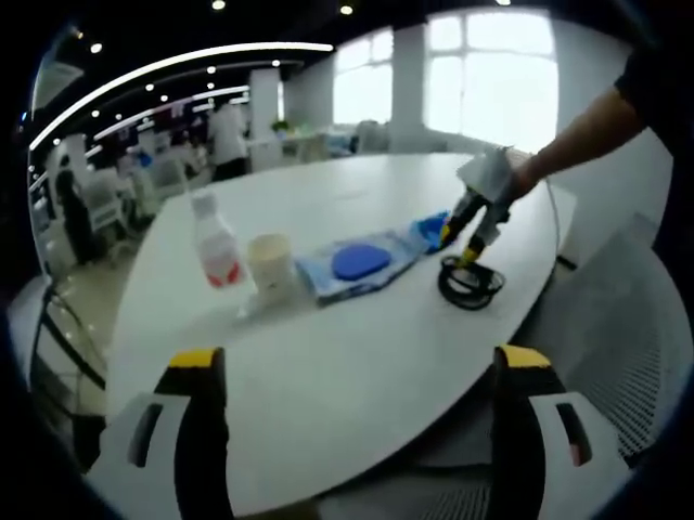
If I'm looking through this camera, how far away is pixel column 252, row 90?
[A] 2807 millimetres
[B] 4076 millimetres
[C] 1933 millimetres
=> B
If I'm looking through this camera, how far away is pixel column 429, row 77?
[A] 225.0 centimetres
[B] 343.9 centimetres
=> A
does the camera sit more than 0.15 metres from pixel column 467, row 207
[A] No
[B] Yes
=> B
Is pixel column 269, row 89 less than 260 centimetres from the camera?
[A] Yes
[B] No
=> B
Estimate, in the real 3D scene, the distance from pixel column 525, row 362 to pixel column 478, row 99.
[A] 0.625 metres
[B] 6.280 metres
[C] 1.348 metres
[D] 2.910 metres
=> D
